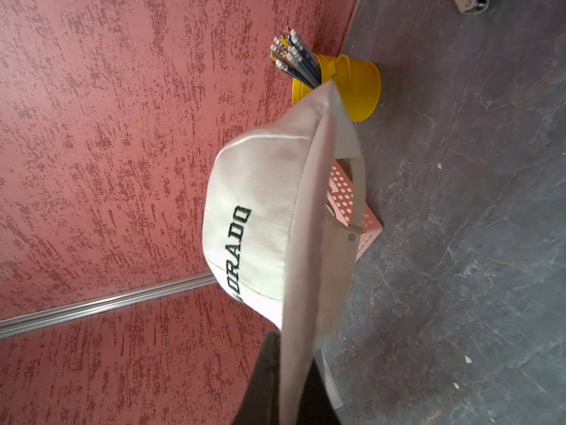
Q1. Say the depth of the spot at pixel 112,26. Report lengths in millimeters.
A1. about 333 mm

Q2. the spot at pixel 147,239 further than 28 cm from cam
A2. yes

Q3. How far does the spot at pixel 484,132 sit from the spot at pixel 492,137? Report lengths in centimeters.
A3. about 1.0 cm

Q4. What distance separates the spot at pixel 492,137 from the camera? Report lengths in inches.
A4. about 10.4 in

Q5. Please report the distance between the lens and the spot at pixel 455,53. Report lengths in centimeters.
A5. about 28.4 cm

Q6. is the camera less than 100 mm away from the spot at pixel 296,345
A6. yes

